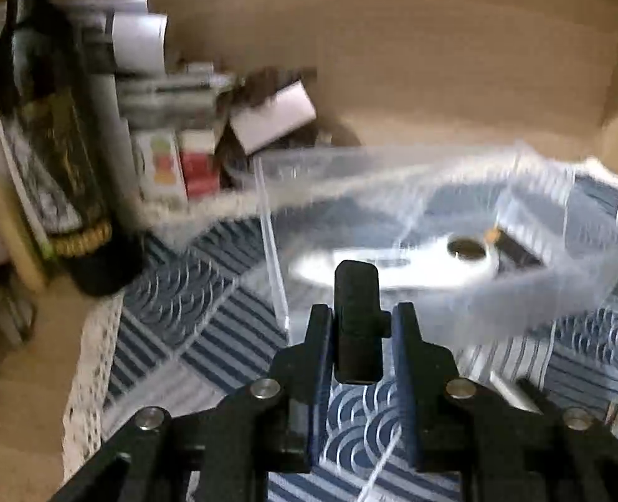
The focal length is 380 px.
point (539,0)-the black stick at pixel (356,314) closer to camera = the black stick at pixel (356,314)
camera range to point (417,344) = 0.10 m
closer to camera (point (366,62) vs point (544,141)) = point (366,62)
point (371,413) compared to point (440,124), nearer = point (371,413)
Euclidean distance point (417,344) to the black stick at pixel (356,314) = 0.03 m
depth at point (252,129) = 0.32 m
